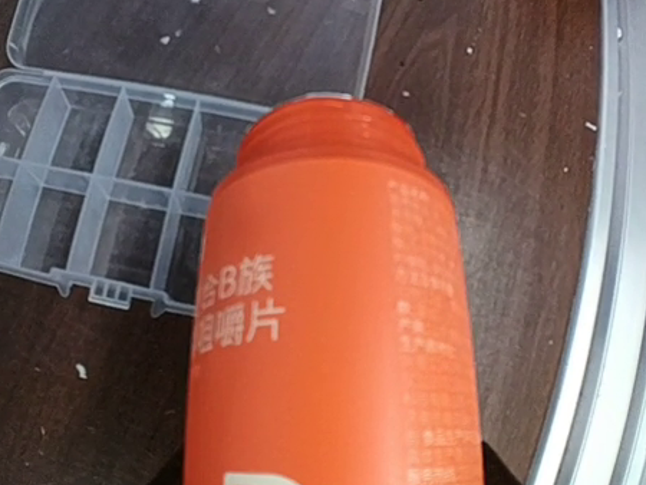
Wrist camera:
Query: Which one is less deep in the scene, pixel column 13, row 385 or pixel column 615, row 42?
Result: pixel column 13, row 385
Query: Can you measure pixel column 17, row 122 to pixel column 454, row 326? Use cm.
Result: 15.4 cm
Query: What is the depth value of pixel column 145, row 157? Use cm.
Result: 14.9 cm
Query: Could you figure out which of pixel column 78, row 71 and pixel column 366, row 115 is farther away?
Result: pixel column 78, row 71
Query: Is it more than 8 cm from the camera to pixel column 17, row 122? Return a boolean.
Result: true
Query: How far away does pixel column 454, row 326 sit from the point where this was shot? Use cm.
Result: 7.3 cm
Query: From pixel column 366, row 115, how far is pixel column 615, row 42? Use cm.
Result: 21.8 cm
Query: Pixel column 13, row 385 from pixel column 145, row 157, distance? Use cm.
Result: 8.6 cm
